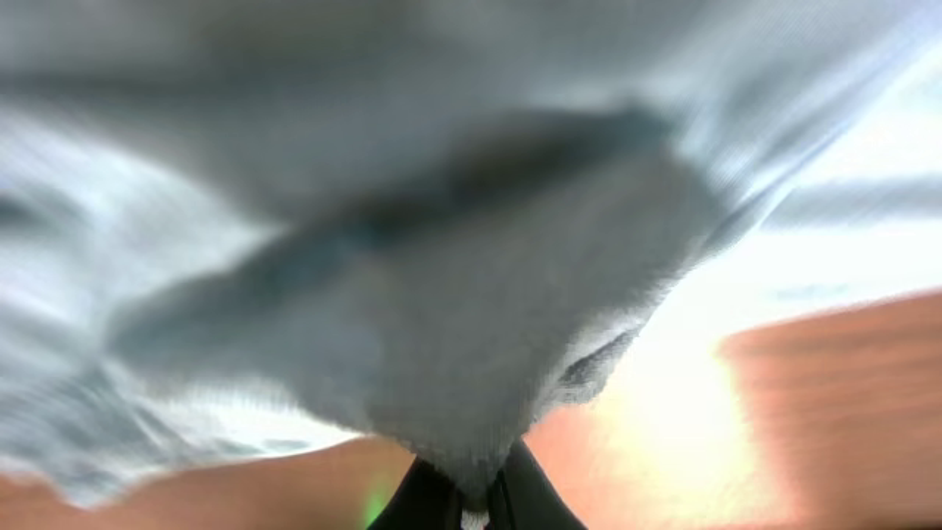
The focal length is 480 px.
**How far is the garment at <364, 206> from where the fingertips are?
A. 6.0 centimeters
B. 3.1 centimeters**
A

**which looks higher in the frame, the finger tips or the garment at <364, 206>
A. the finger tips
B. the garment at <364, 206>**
B

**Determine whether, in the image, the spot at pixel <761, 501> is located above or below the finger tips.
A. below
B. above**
A

